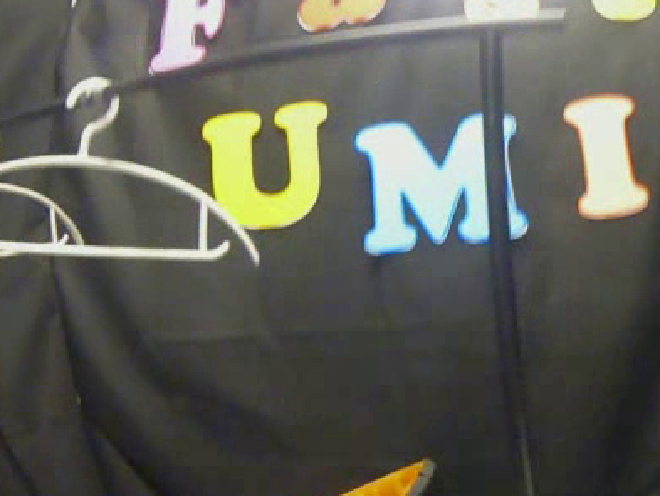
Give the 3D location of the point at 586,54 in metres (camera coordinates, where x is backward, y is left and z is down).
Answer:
(-1.076, -0.565, -0.521)

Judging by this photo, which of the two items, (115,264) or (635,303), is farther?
(115,264)

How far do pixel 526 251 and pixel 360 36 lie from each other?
83.7cm

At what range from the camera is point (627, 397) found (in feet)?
3.528

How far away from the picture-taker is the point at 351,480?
3.891 feet

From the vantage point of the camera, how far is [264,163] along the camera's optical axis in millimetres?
1272

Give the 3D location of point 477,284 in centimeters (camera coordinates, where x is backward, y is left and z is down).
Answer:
(-112.7, -31.6, 9.1)

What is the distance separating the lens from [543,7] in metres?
1.114

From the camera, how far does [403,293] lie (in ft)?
3.807

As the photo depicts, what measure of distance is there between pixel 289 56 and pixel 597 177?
0.884 m

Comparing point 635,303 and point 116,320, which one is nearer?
point 635,303

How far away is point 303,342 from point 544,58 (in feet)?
3.015

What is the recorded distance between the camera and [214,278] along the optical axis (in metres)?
1.250

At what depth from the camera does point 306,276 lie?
1210mm

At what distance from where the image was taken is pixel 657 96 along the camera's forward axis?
1.020 meters

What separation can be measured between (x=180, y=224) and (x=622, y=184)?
1051 millimetres

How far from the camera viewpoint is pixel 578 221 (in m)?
1.080

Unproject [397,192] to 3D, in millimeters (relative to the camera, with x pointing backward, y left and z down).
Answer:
(-1179, -146, -137)

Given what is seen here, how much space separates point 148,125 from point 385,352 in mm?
882

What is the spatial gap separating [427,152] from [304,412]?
2.358 ft
